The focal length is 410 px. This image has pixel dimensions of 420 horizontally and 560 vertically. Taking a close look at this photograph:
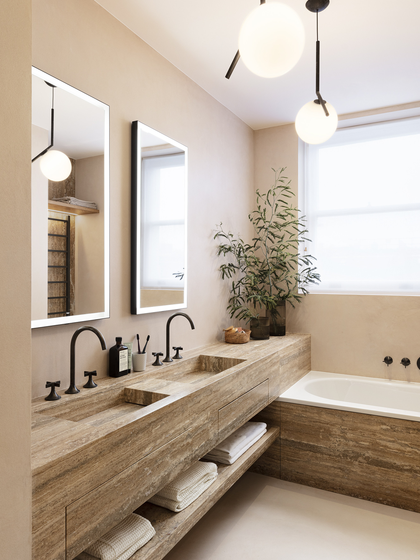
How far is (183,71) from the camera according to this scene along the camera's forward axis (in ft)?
8.75

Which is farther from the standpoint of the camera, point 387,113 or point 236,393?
point 387,113

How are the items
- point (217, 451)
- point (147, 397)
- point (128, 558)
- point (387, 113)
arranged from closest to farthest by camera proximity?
point (128, 558) < point (147, 397) < point (217, 451) < point (387, 113)

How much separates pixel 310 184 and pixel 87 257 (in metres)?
2.52

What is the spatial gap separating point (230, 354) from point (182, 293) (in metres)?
0.50

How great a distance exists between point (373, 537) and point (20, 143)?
2480 millimetres

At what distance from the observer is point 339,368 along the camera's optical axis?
3528 mm

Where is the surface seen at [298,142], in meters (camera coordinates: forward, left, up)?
(3.67, -0.81, 1.25)

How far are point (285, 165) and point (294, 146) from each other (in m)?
0.19

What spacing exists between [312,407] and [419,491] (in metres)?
0.73

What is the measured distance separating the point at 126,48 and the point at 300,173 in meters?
2.02

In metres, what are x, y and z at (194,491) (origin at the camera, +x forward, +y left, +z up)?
(1.92, 0.07, -0.96)

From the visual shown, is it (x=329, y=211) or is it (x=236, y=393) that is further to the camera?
(x=329, y=211)

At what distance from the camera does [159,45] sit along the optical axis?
7.77ft

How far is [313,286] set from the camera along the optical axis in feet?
12.2

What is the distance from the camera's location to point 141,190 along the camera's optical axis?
2.27 metres

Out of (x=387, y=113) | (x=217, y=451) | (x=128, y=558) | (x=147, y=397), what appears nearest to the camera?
(x=128, y=558)

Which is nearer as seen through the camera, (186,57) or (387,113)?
(186,57)

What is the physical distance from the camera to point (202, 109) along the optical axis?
2922mm

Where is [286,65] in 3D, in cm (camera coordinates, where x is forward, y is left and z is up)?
(129, -25, 69)

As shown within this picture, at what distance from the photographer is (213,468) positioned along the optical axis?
208 cm

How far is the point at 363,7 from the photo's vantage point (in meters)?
2.05

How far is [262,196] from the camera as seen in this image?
381cm
